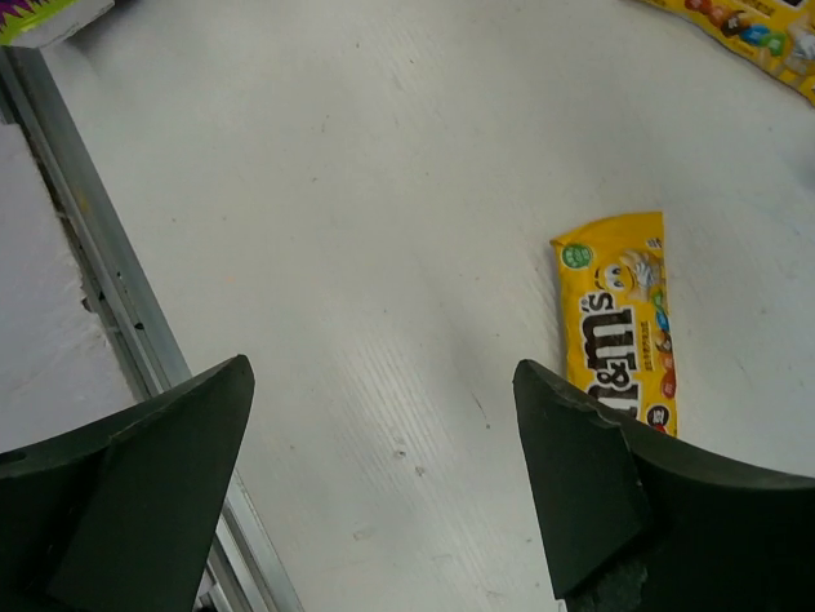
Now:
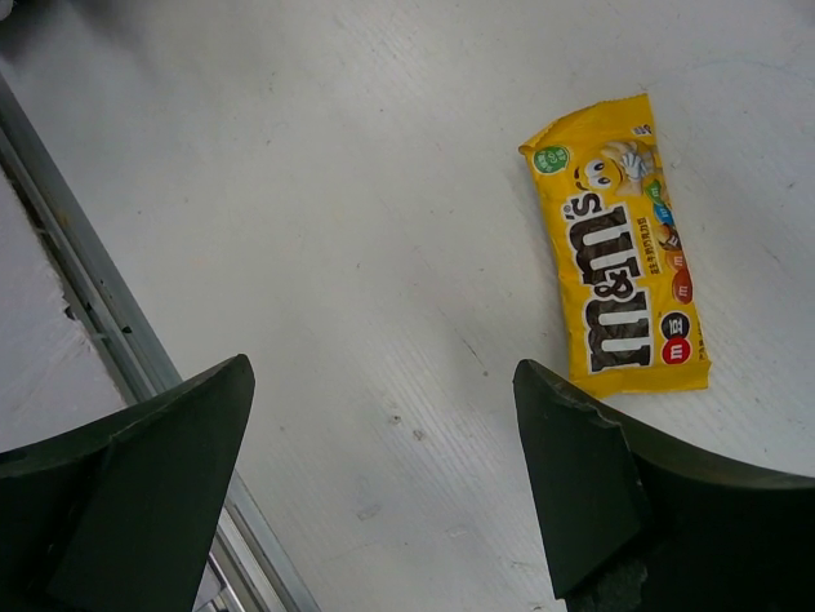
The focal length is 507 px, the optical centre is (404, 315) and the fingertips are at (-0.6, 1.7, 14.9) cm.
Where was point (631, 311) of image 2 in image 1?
[624, 399]
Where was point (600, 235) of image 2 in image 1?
[608, 329]
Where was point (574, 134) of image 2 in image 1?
[598, 238]
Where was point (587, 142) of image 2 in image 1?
[609, 247]
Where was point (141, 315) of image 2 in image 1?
[159, 315]
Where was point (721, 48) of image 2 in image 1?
[726, 186]
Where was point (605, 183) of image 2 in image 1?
[619, 287]
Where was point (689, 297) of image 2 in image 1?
[672, 394]
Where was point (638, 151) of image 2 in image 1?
[649, 262]
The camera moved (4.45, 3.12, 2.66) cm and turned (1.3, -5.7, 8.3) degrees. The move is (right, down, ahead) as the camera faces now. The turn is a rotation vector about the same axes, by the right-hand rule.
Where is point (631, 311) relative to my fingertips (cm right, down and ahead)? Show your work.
In image 1: (624, 399)
Lens distortion: small
With the camera's turn undone = (624, 399) rotated by (-1.3, 5.7, -8.3) degrees = (699, 377)
Disparity in x = 699 - 631 = 68 px
Pixels from centre = 699 - 404 = 295 px
Depth = (focal length * move right - pixels from centre * move ahead) / disparity = (507 * 4.45 - 295 * 2.66) / 68 = (2256.15 - 784.7) / 68 = 1471.45 / 68 = 21.6 cm
Right of the camera = (x - centre x) * depth / focal length = (631 - 404) * 21.6 / 507 = 9.7 cm
Down from the camera = (y - centre y) * depth / focal length = (311 - 315) * 21.6 / 507 = -0.2 cm
From the fingertips = (right, down, depth) - fingertips = (9.7, -0.2, 21.6) - (-0.6, 1.7, 14.9) = (10.3, -1.9, 6.7) cm
Would the fingertips close on that exact spot? no
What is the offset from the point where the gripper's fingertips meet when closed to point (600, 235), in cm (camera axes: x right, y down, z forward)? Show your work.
In image 1: (608, 329)
Lens distortion: small
With the camera's turn undone = (608, 329) rotated by (-1.3, 5.7, -8.3) degrees = (670, 307)
Disparity in y = 307 - 235 = 72 px
Pixels from centre = 307 - 315 = -8 px
Depth = (focal length * move down - pixels from centre * move ahead) / disparity = (507 * 3.12 - (-8) * 2.66) / 72 = (1581.84 - (-21.28)) / 72 = 1603.12 / 72 = 22.3 cm
Right of the camera = (x - centre x) * depth / focal length = (600 - 404) * 22.3 / 507 = 8.6 cm
Down from the camera = (y - centre y) * depth / focal length = (235 - 315) * 22.3 / 507 = -3.5 cm
From the fingertips = (right, down, depth) - fingertips = (8.6, -3.5, 22.3) - (-0.6, 1.7, 14.9) = (9.2, -5.2, 7.4) cm
Would the fingertips close on that exact spot? no
